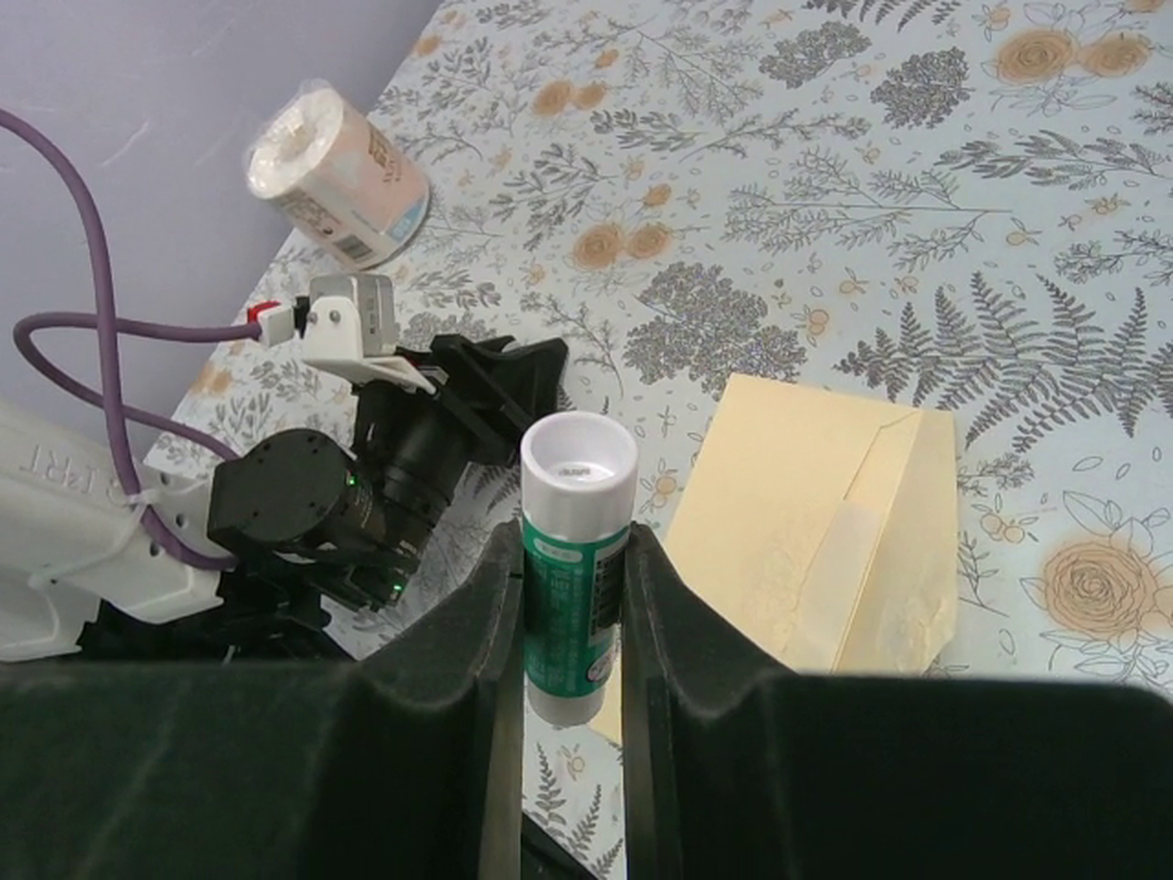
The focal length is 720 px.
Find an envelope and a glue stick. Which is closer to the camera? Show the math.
Envelope: at (812, 532), depth ≈ 37.4 cm
Glue stick: at (580, 457), depth ≈ 11.8 cm
Depths: 11.8 < 37.4
Closer to the camera: glue stick
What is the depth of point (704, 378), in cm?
44.0
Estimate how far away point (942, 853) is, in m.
0.029
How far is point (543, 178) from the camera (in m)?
0.580
